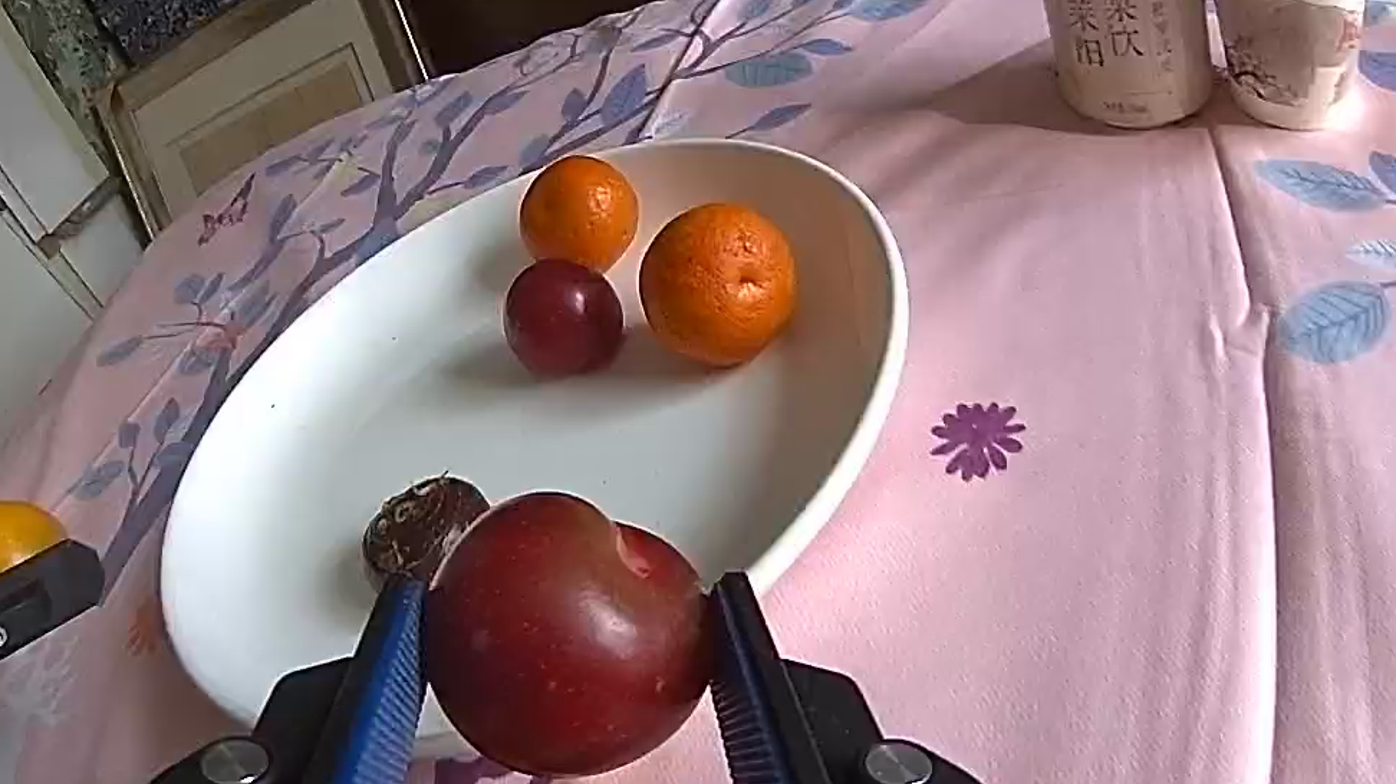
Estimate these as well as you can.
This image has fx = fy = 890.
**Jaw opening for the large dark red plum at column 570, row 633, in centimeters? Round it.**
4 cm.

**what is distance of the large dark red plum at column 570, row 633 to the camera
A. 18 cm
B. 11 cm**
B

